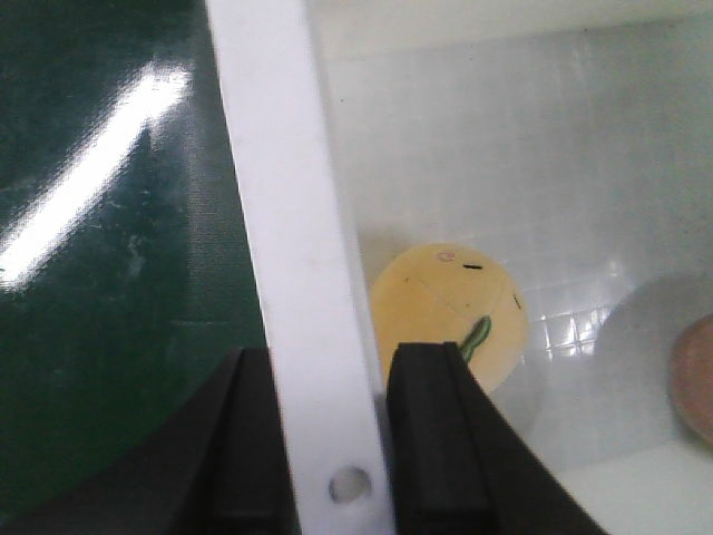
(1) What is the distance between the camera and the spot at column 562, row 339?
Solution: 33.0 cm
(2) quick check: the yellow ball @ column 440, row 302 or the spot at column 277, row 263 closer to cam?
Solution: the spot at column 277, row 263
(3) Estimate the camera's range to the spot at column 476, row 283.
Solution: 24.5 cm
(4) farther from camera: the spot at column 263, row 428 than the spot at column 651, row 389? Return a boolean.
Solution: false
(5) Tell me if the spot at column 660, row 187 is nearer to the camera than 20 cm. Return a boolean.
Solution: false
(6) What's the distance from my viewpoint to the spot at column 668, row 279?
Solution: 33.9 cm
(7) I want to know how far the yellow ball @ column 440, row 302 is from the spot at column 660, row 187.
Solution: 19.5 cm
